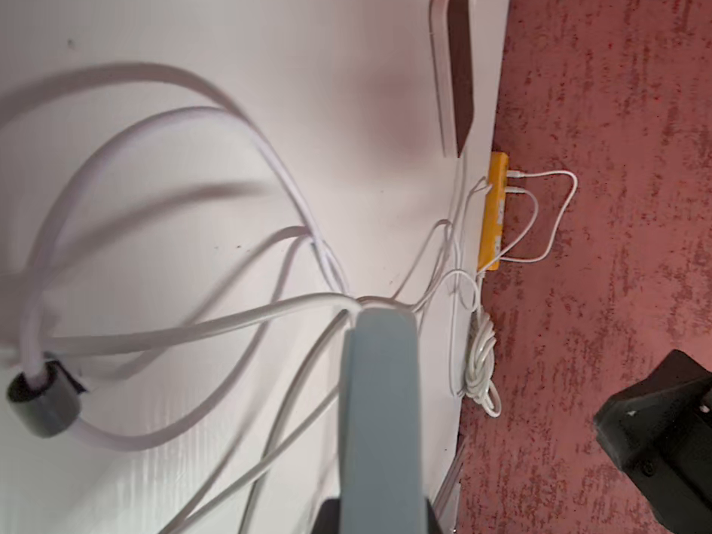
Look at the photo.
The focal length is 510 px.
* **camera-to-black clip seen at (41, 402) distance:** 0.12 metres
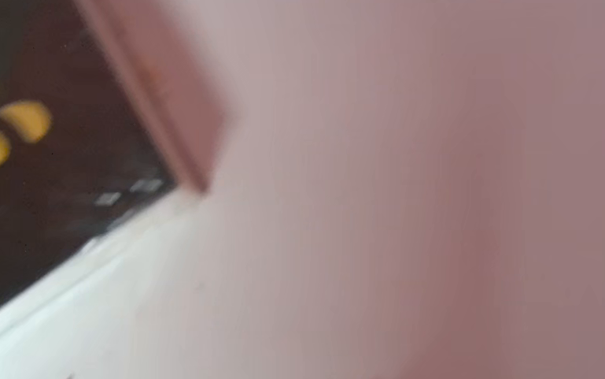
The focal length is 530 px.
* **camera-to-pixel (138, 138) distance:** 0.10 metres
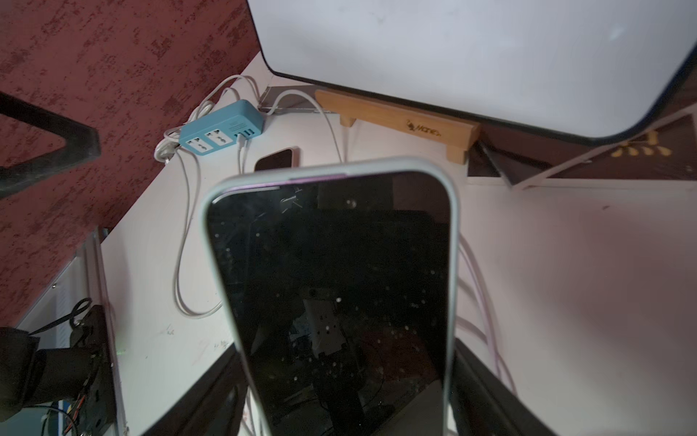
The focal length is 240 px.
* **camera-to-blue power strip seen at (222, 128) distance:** 0.41 metres
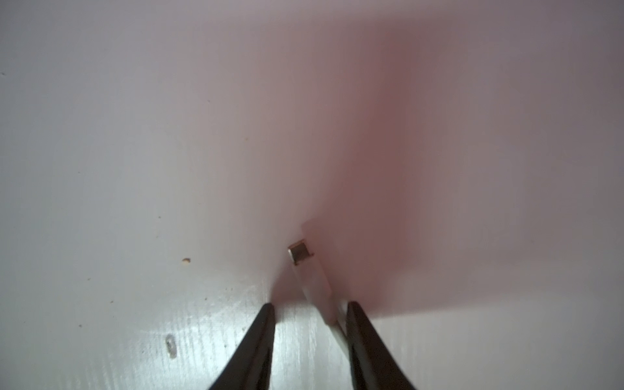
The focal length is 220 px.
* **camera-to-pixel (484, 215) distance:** 0.10 metres
